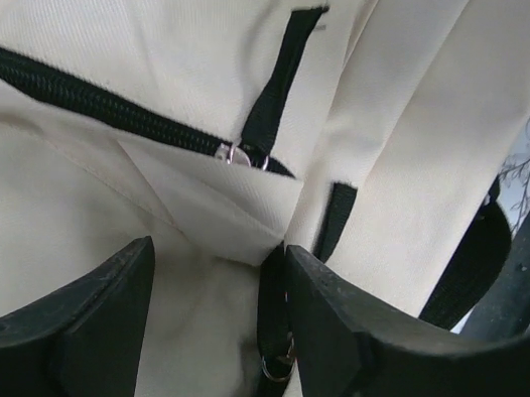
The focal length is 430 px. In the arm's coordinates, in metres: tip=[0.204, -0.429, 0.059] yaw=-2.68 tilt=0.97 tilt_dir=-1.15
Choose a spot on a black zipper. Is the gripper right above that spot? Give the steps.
Black zipper: at (45, 84)
Spot straight below the gripper: (215, 254)
Error right in the image ~ -0.048 m
Error up in the image ~ 0.047 m
Image right, in the arm's axes = (cos(yaw), sin(yaw)) = (cos(-2.68), sin(-2.68)) = (-0.895, -0.445)
Image up, in the arm's axes = (-sin(yaw), cos(yaw)) = (0.445, -0.895)
Move = error right * image right + error up * image up = -0.048 * (-0.895, -0.445) + 0.047 * (0.445, -0.895) = (0.064, -0.021) m
New position = tip + move = (0.204, -0.429) + (0.064, -0.021) = (0.268, -0.450) m
Length of the move = sqrt(0.064**2 + (-0.021)**2) = 0.067 m
Lined up (within 0.02 m)? 0.067 >= 0.02, so no
